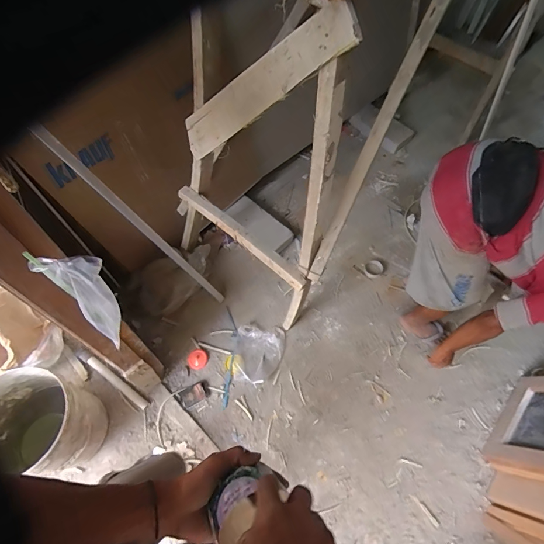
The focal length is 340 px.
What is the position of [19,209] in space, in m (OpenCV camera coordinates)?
(-0.364, -0.090, 0.484)

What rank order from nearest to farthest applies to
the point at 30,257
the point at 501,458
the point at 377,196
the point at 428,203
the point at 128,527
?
1. the point at 128,527
2. the point at 30,257
3. the point at 428,203
4. the point at 501,458
5. the point at 377,196

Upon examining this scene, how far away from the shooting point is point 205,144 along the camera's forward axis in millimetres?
980

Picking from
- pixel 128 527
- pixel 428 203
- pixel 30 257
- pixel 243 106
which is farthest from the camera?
pixel 428 203

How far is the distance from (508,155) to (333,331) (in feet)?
3.136

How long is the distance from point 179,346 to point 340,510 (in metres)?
0.878

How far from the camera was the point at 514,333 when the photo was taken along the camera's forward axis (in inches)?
57.75

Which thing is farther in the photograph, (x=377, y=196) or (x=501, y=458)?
(x=377, y=196)

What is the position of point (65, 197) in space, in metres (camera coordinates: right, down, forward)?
(-0.678, -0.246, 1.103)

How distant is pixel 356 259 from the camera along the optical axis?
1.718m

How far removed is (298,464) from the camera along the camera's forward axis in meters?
1.271

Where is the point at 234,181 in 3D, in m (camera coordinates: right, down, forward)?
(-0.156, -0.372, 1.379)

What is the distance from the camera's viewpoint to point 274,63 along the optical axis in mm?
666

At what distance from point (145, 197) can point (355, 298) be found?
1037 millimetres

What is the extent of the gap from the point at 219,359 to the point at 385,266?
943 mm

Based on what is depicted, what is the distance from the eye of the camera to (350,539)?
1.163 m

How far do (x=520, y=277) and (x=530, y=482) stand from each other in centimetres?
72.2

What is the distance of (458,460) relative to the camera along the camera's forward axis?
130.5cm

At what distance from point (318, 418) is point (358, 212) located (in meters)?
1.097

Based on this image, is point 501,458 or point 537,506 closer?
point 537,506

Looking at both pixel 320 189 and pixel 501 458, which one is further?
pixel 501 458

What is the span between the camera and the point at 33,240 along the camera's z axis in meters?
0.542

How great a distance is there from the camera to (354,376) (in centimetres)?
143.7
